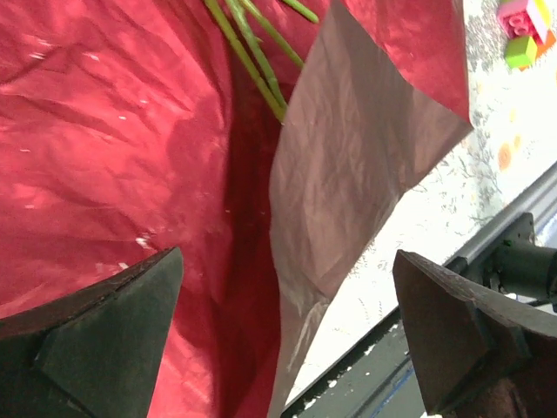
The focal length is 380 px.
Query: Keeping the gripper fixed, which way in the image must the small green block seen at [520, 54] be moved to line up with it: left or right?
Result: left
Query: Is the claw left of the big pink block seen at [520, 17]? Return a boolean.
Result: true
